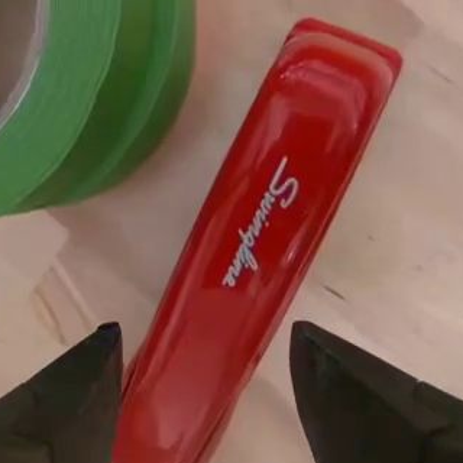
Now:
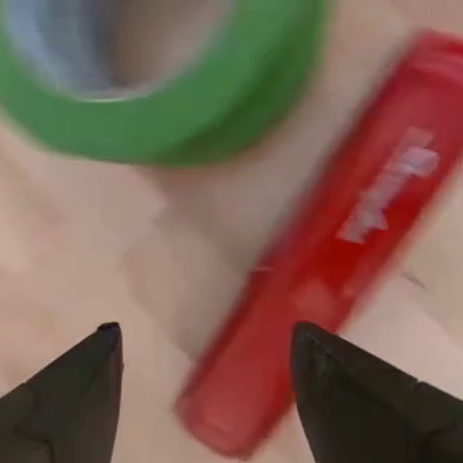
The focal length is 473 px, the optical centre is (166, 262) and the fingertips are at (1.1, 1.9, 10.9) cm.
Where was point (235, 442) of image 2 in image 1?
out of view
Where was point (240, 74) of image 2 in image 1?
[75, 113]
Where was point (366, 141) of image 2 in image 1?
[234, 168]
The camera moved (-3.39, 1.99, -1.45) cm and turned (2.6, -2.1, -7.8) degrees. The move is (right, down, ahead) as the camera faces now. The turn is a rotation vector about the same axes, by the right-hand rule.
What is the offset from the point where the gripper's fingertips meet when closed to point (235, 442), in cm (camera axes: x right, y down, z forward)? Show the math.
In image 1: out of view, so can't triangulate
Depth ≈ 17.9 cm
Right of the camera = (x - centre x) × depth / focal length = (235 - 166) × 17.9 / 473 = 2.6 cm
Down from the camera = (y - centre y) × depth / focal length = (442 - 262) × 17.9 / 473 = 6.8 cm
From the fingertips = (right, down, depth) - fingertips = (2.6, 6.8, 17.9) - (1.1, 1.9, 10.9) = (1.5, 4.9, 7.0) cm
Would closing now pinch that exact spot? no
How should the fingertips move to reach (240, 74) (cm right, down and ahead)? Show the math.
In image 1: (75, 113)
Lens distortion: small
Without the rotation = (75, 113) rotated by (-2.6, 2.1, 7.8) degrees = (113, 127)
Disparity in x = 113 - 240 = -127 px
Pixels from centre = 113 - 166 = -53 px
Depth = (focal length × move right - pixels from centre × move ahead) / disparity = (473 × (-3.39) - (-53) × (-1.45)) / (-127) = (-1603.47 - 76.85) / (-127) = -1680.32 / (-127) = 13.2 cm
Right of the camera = (x - centre x) × depth / focal length = (240 - 166) × 13.2 / 473 = 2.1 cm
Down from the camera = (y - centre y) × depth / focal length = (74 - 262) × 13.2 / 473 = -5.2 cm
From the fingertips = (right, down, depth) - fingertips = (2.1, -5.2, 13.2) - (1.1, 1.9, 10.9) = (1.0, -7.1, 2.3) cm
Would closing now pinch that exact spot? no
